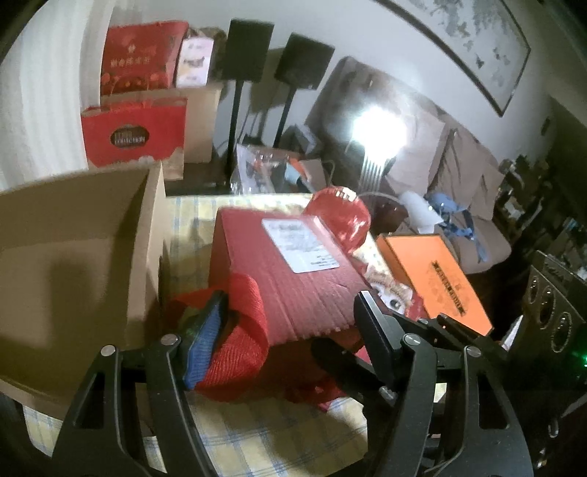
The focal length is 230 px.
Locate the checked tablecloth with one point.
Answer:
(275,433)

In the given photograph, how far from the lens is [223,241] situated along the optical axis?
15.0 cm

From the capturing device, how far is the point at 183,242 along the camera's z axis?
0.939 ft

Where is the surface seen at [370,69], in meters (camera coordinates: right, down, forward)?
(0.356, -0.756, 0.777)

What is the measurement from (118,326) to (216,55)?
2.586 ft

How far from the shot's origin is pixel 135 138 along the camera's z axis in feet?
1.50

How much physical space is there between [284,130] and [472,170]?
1314 millimetres

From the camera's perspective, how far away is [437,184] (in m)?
1.17

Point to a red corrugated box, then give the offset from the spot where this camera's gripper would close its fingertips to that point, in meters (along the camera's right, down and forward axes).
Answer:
(279,272), offset (-0.007, -0.013, 0.004)

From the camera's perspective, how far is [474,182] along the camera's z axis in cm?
122.2

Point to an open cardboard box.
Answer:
(73, 257)

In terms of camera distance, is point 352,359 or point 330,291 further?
point 330,291

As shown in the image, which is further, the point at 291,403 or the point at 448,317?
the point at 291,403

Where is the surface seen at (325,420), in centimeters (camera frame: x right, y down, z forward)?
(3.7, 20.0, 18.4)

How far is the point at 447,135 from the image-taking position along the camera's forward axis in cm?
103.5

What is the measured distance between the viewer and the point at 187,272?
260mm

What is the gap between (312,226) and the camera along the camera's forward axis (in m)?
0.18

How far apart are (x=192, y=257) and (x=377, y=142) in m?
0.61

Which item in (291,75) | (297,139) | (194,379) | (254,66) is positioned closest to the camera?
(194,379)

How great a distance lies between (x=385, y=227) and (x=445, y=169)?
96.3 cm
